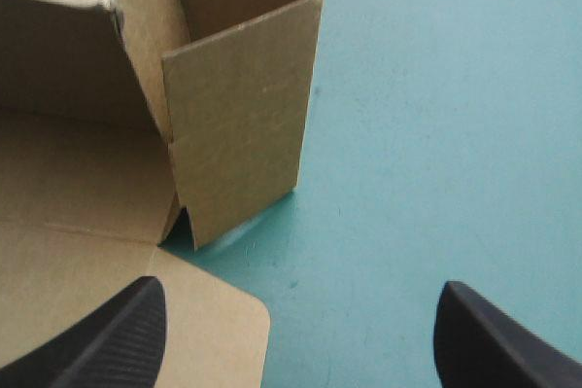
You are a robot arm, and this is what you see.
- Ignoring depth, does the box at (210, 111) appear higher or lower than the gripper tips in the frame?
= higher
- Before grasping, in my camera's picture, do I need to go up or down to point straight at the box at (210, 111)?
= up
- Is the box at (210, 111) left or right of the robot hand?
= left
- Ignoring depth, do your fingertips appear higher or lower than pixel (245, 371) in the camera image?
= higher
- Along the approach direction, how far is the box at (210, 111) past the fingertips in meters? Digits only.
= 0.153
